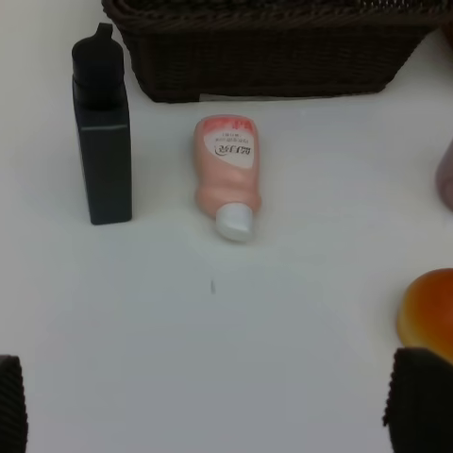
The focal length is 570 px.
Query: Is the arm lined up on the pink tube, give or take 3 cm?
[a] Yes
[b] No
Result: b
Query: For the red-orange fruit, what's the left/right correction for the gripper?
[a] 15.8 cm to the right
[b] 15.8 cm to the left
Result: a
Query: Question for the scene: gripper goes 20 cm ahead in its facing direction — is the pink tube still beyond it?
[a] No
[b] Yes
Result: b
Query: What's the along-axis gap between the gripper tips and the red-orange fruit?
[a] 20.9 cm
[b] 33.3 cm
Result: a
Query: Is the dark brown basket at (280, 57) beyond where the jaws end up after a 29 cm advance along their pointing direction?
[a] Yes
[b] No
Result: a
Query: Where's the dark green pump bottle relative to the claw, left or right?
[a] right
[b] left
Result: b
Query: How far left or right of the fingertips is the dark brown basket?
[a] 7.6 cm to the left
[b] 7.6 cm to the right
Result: b
